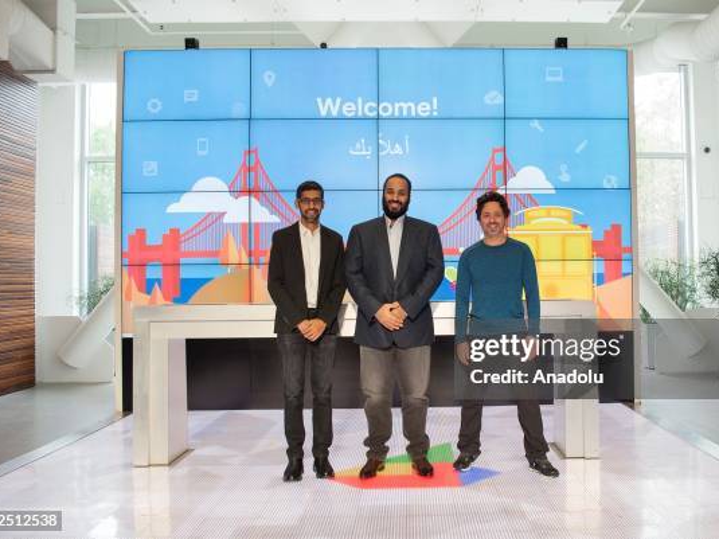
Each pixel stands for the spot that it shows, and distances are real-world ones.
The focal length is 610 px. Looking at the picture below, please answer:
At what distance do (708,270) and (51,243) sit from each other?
7866mm

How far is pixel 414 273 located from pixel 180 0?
381 centimetres

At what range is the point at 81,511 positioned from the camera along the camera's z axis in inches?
102

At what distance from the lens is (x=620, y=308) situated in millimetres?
4767

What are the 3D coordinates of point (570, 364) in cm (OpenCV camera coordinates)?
(117, 53, 334)

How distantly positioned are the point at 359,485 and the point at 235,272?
246 centimetres

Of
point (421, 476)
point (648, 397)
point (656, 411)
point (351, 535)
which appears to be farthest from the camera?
point (648, 397)

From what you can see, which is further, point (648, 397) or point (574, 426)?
point (648, 397)

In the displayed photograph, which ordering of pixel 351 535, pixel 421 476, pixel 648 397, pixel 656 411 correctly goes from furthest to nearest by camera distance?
pixel 648 397 → pixel 656 411 → pixel 421 476 → pixel 351 535

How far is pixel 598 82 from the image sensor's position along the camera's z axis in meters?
4.90

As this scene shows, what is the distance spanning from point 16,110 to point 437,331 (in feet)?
16.9

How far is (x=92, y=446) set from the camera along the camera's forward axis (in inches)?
147

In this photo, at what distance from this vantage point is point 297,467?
2930 millimetres

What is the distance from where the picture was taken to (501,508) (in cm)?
248

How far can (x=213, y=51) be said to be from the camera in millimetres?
4954

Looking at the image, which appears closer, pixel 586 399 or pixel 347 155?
pixel 586 399

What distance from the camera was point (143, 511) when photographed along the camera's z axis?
8.39ft

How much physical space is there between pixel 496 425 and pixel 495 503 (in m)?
1.61

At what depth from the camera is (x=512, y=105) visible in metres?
4.90

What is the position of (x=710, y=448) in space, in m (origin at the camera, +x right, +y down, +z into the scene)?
(1.99, 1.01, 3.38)

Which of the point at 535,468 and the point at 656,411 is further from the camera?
the point at 656,411

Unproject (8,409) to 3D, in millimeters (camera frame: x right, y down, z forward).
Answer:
(-2937, 1171, 5202)

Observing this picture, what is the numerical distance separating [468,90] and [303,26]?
79.2 inches
